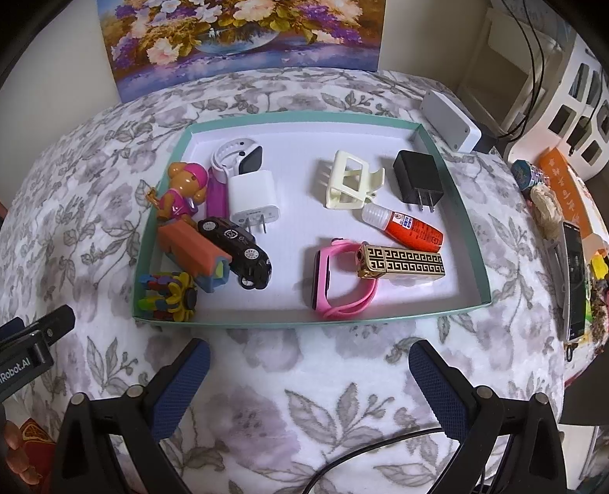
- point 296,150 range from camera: 25.7 centimetres
